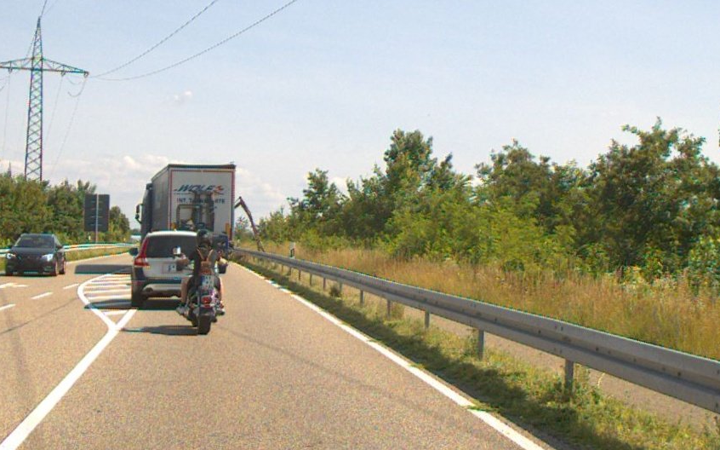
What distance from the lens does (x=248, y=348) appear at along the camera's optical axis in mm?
18255

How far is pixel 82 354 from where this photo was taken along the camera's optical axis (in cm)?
1676

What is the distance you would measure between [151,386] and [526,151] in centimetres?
5441

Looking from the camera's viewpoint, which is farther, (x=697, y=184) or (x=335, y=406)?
(x=697, y=184)

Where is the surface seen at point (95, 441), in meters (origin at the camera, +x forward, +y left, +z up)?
(9.75, 1.90, -1.49)

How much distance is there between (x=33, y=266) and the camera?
4746cm

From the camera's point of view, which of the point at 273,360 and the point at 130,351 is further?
the point at 130,351

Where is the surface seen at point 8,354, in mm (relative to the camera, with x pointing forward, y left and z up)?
(16598, 4311, -1520)

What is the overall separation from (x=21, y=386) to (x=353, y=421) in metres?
3.89

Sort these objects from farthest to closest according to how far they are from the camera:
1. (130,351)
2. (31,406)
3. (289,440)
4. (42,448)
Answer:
(130,351)
(31,406)
(289,440)
(42,448)

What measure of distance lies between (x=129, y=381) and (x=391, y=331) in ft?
25.2

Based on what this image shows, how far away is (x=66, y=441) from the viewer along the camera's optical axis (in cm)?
981

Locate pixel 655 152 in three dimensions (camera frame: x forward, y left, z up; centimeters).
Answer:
(4718, -993, 234)

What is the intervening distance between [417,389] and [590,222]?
38.6 meters

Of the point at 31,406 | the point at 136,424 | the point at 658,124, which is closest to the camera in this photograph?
the point at 136,424

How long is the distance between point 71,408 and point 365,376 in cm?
405

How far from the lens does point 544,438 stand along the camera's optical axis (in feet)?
34.3

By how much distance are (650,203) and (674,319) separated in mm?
29030

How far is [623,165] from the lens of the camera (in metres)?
46.8

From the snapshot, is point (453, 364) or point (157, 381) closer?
point (157, 381)

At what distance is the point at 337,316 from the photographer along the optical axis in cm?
2562

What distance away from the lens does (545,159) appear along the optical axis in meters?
64.5

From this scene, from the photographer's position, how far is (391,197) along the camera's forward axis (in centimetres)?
7898
